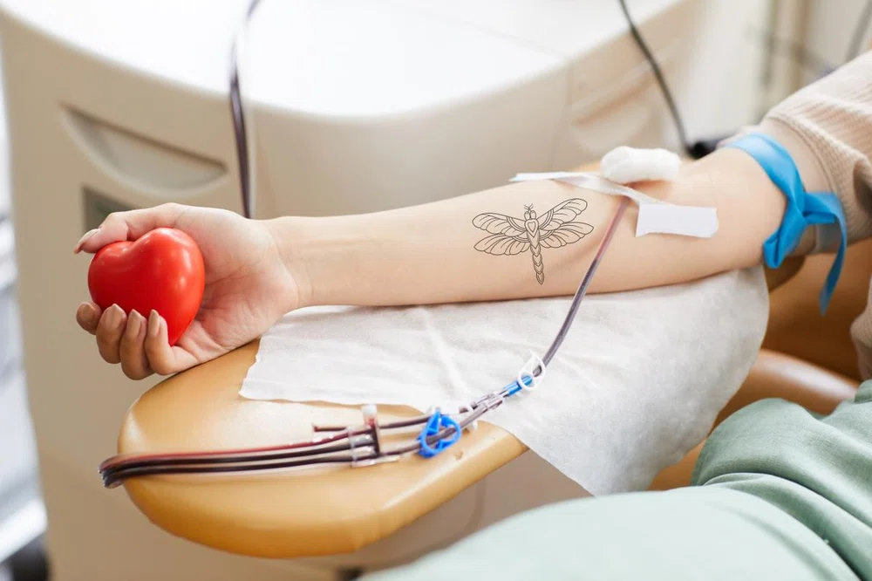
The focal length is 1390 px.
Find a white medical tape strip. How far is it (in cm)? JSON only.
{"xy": [646, 203], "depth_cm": 83.8}
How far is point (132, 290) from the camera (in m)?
0.722
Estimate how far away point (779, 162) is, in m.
0.868
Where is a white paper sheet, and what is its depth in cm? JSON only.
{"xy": [585, 391], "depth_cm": 74.7}
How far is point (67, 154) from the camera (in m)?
1.006
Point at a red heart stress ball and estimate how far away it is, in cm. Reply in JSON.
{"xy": [152, 277], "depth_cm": 71.9}
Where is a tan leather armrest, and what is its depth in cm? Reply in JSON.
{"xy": [286, 493], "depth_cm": 66.6}
